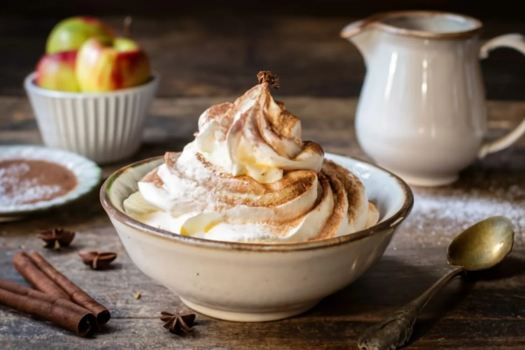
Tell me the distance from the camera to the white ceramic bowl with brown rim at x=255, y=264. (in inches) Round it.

19 inches

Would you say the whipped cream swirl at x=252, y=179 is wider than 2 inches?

Yep

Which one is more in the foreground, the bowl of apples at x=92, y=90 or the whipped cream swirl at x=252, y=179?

The whipped cream swirl

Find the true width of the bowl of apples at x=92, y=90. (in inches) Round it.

4 inches

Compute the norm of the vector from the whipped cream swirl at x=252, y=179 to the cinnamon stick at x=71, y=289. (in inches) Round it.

4 inches

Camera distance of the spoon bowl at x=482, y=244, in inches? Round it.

23 inches

